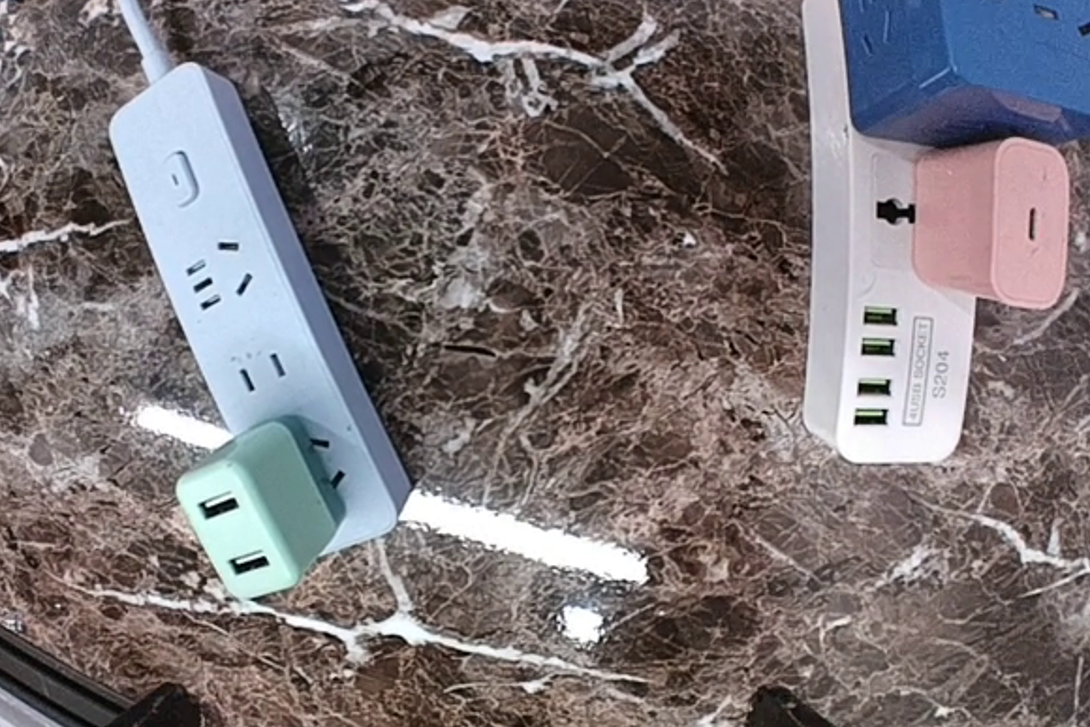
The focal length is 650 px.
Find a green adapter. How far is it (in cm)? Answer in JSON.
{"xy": [260, 508], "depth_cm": 16.1}
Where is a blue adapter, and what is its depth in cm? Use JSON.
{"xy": [970, 38], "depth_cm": 9.3}
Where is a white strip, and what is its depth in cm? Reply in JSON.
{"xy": [886, 348], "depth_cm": 17.0}
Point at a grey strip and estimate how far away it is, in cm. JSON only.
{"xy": [247, 348], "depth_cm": 19.9}
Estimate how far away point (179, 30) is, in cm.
20.3
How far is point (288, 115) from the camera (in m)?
0.206
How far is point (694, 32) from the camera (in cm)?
18.1
